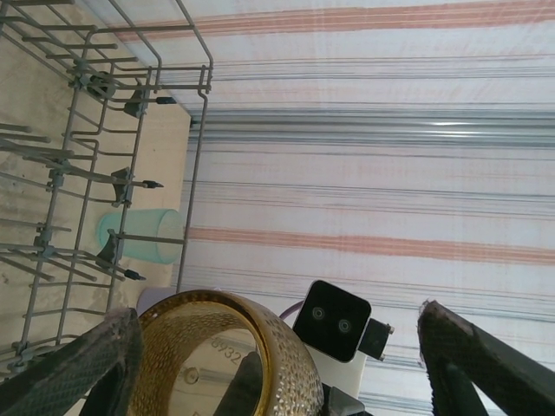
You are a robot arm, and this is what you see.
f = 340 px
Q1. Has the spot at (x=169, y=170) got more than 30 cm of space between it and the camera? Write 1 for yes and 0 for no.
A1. 1

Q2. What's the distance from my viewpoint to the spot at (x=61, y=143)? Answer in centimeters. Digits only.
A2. 39.1

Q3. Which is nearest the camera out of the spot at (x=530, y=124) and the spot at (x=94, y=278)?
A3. spot at (x=94, y=278)

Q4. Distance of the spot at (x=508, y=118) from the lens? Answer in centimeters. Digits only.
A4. 65.1

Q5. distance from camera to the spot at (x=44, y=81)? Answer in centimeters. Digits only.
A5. 36.6

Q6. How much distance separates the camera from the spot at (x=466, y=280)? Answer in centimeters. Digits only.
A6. 65.9

